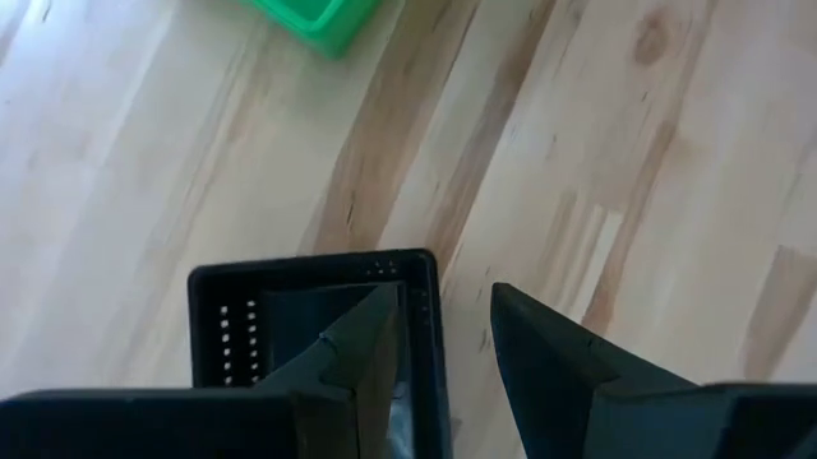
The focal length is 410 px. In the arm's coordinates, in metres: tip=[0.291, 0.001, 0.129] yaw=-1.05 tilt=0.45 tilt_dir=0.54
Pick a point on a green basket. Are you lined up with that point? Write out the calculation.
Green basket: pixel (324, 21)
Going straight down, the gripper lands at: (436, 291)
Offset right in the image ≈ -0.054 m
Offset up in the image ≈ 0.131 m
Image right, in the arm's axes = (cos(yaw), sin(yaw)) = (cos(-1.05), sin(-1.05)) = (0.498, -0.867)
Image up, in the arm's axes = (-sin(yaw), cos(yaw)) = (0.867, 0.498)
Move = offset right · image right + offset up · image up = -0.054 · (0.498, -0.867) + 0.131 · (0.867, 0.498) = (0.087, 0.112) m
Target = tip + move = (0.291, 0.001) + (0.087, 0.112) = (0.378, 0.113) m
Distance to move = √(0.087² + 0.112²) = 0.142 m
Lined up (within 0.02 m)? 0.142 ≥ 0.02, so no
